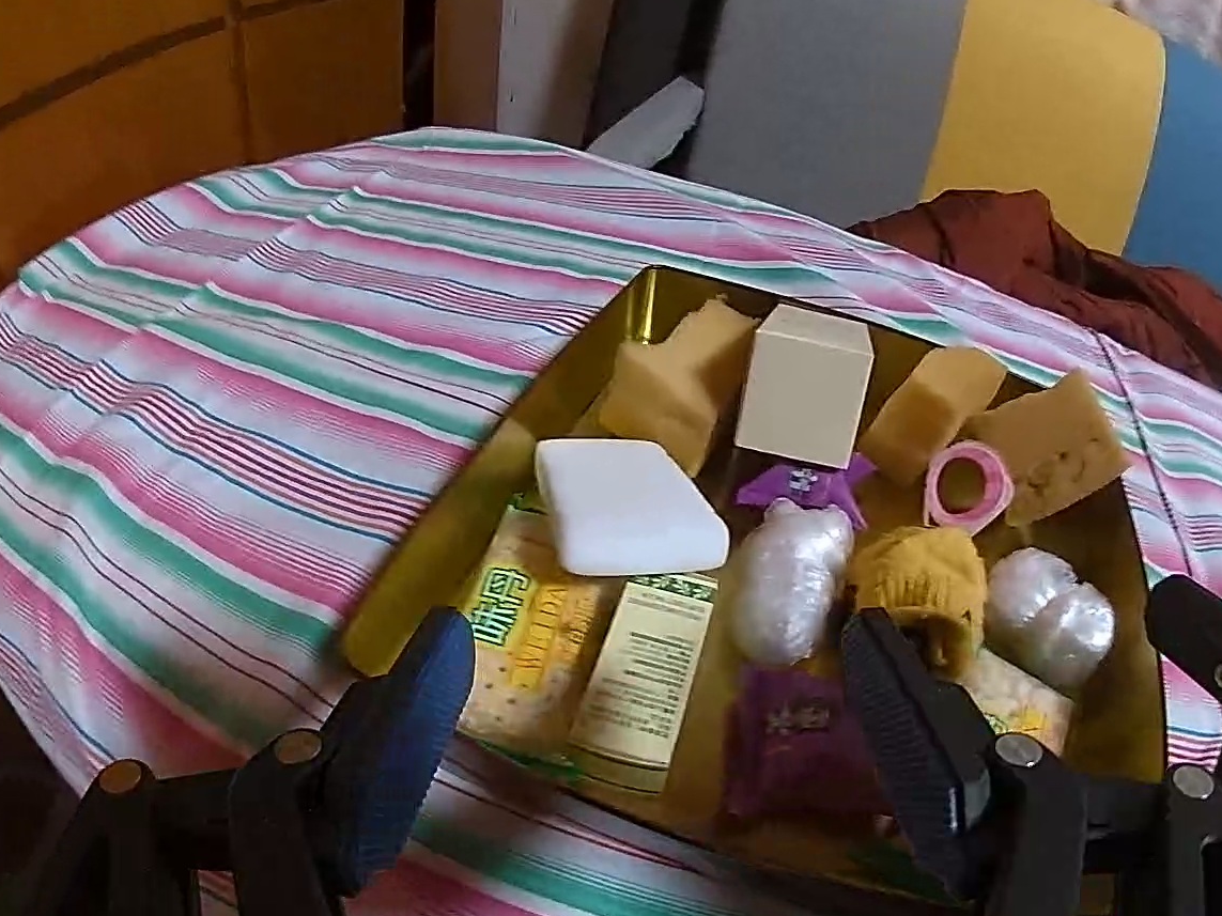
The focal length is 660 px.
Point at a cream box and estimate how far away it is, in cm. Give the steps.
Location: (805, 387)
Edge pixels: (746, 375), (864, 401)
Span in pixels = √((864 − 746)² + (401 − 375)²) = 121 px
Real span ≈ 5.0 cm
Distance from the camera = focal length × real span / span in pixels = 660 × 5.0 / 121 = 27.3 cm
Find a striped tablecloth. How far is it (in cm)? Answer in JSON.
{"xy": [222, 376], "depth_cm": 32.0}
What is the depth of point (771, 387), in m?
0.266
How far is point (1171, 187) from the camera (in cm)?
79.3
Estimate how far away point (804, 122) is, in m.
0.927
